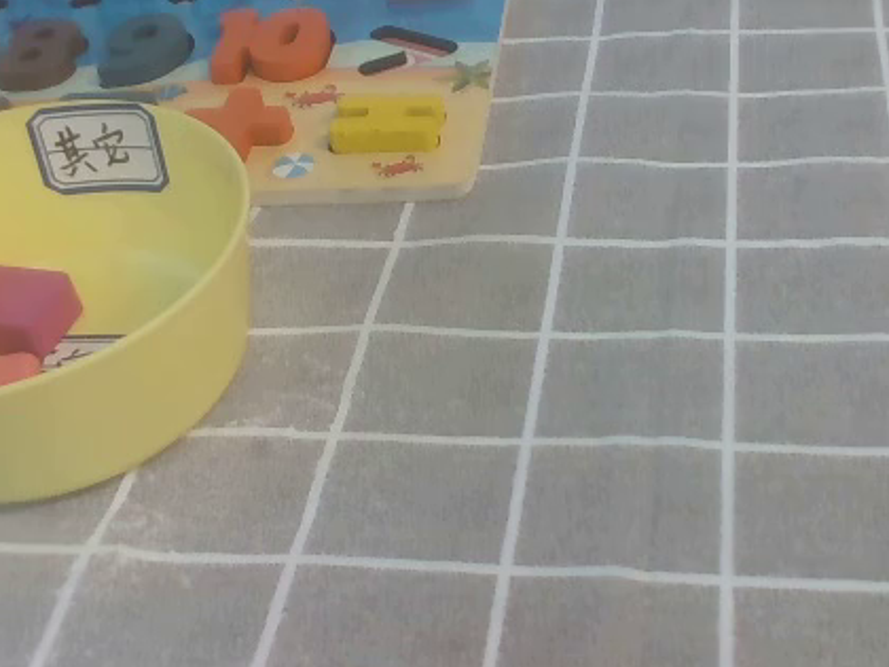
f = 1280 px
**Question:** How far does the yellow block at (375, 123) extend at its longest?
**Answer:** about 3.5 cm

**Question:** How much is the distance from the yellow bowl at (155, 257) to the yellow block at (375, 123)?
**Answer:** about 8.1 cm

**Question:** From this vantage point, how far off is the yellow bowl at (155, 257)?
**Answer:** about 36.4 cm

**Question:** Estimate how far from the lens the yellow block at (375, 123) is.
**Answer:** about 39.7 cm

